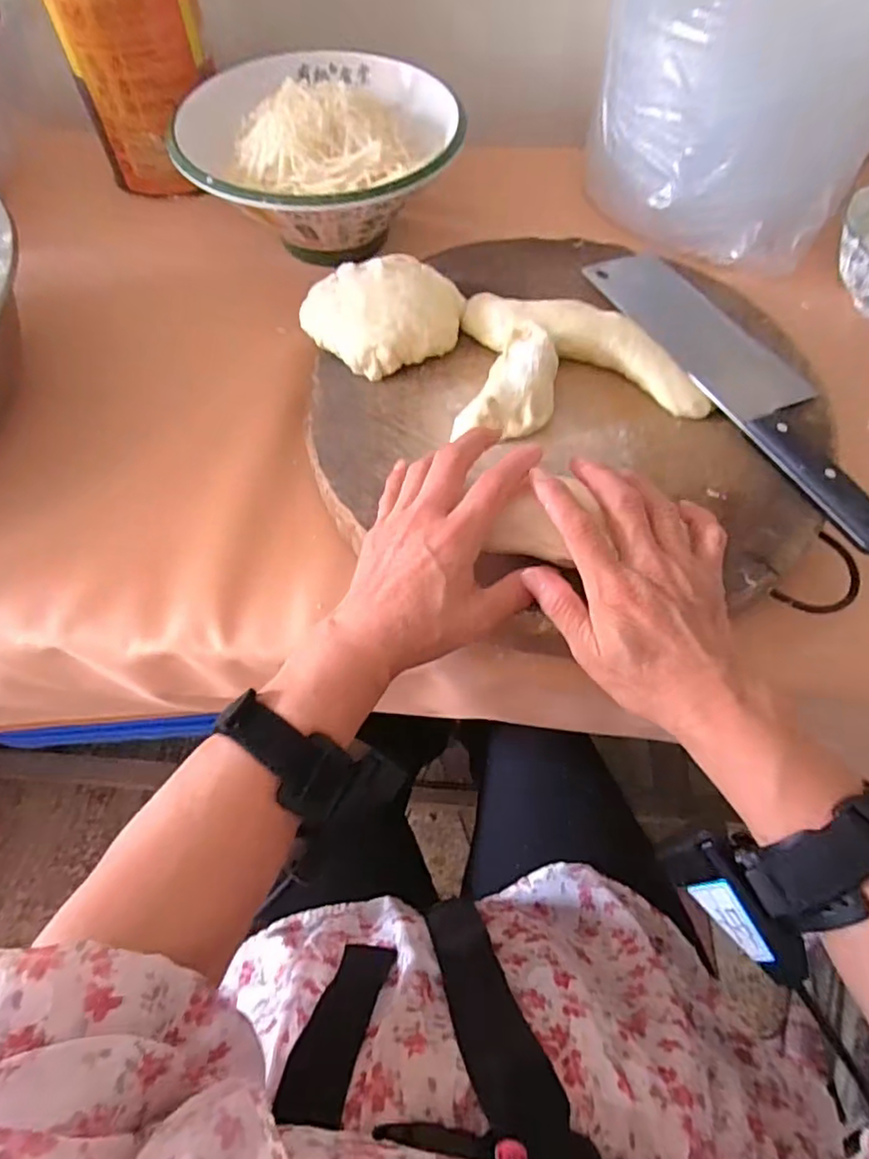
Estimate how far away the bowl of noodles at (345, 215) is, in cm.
53.3
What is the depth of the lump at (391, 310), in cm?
44.0
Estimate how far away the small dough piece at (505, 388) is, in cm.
40.2
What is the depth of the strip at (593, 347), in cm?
42.8
